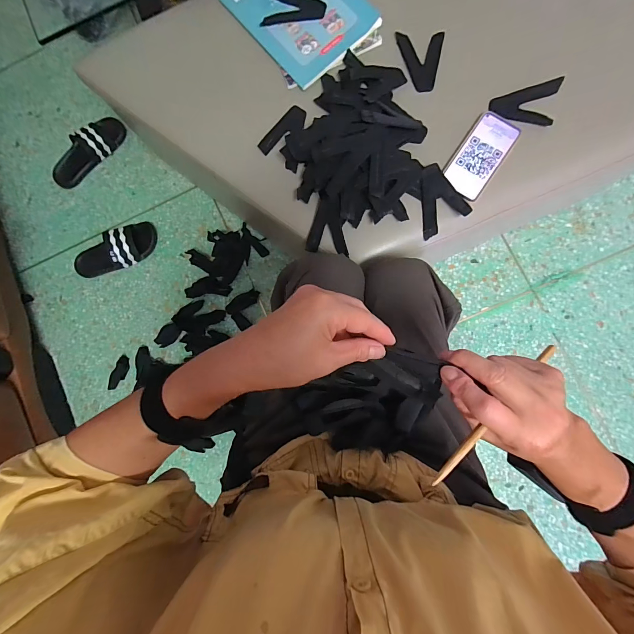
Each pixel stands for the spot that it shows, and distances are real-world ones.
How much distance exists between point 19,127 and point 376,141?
116.7cm

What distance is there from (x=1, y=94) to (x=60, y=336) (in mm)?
803

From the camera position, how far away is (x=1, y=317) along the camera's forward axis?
83.7cm

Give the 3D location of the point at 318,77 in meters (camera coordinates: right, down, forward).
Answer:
(0.004, -0.435, 0.580)

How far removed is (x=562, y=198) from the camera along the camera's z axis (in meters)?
0.88

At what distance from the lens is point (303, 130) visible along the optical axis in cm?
56.6

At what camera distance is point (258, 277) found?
3.028ft

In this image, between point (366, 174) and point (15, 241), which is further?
point (15, 241)

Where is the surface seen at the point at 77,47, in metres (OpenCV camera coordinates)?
(-0.777, -0.873, 1.037)

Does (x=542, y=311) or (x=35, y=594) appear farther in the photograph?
(x=542, y=311)

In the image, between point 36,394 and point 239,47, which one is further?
point 36,394

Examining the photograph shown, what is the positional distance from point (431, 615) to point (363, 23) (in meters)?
0.80

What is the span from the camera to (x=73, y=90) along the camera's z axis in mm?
1030

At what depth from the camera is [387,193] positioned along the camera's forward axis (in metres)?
0.53

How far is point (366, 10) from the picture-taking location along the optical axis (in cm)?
57.4

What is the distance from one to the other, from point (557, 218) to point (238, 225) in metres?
0.90

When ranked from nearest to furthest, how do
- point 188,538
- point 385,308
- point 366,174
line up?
point 188,538, point 385,308, point 366,174

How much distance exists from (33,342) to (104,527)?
92.0cm

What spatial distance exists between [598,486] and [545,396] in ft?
0.35

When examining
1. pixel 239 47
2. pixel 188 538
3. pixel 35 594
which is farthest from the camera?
pixel 239 47

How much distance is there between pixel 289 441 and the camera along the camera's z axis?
1.366ft

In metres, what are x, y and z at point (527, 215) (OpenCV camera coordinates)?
(0.579, -0.280, 0.881)

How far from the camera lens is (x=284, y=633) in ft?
0.58
